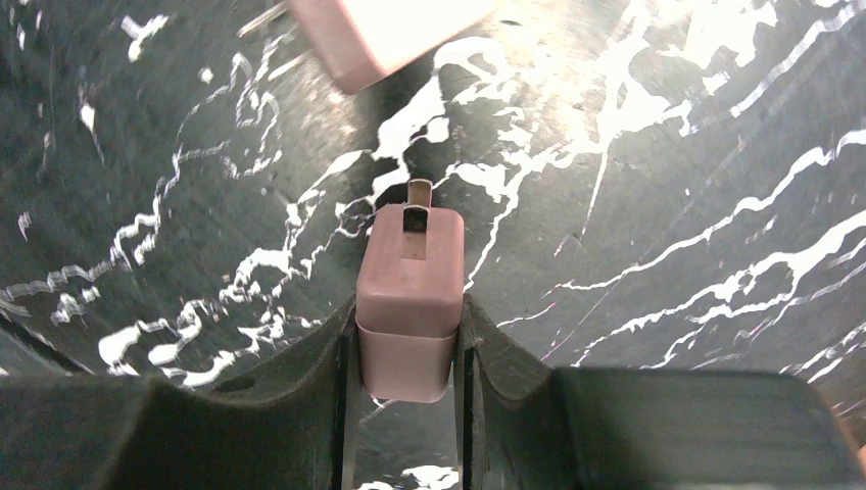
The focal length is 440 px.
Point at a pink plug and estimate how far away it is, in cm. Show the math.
Position in the image: (410, 278)
Edges: (356, 287), (461, 293)
Size in the image = sqrt((461 - 356)**2 + (293 - 287)**2) = 105 px
Physical size ~ 2.7 cm
Depth = focal length * physical size / size in the image = 440 * 2.7 / 105 = 11.3 cm
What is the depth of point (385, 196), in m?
0.16
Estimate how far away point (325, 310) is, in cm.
17.9
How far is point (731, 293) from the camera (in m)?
0.18
